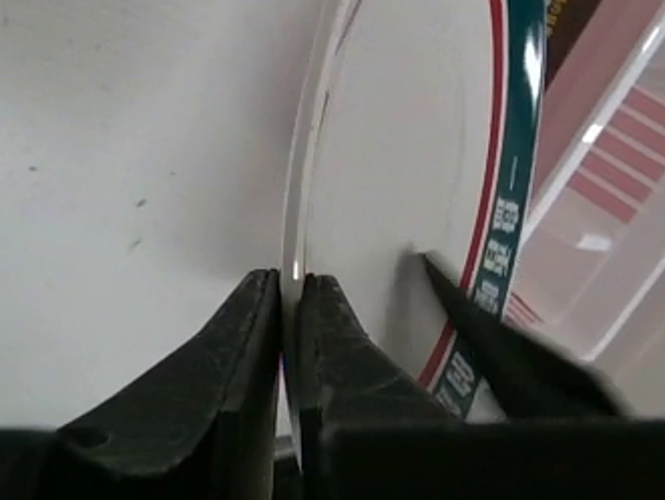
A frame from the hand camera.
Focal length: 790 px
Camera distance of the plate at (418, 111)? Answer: Somewhere near 7.5 in.
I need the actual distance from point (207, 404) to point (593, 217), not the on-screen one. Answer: I get 24.0 in.
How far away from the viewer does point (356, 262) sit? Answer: The depth is 7.1 in.
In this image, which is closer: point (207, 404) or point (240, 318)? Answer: Point (207, 404), I think.
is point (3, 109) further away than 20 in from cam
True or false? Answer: False.
